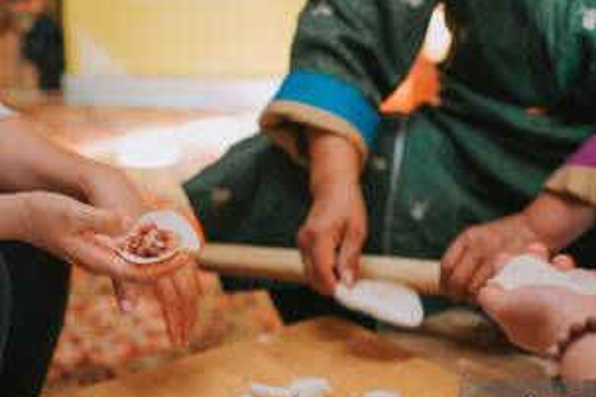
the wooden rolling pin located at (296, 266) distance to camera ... 2.1 m.
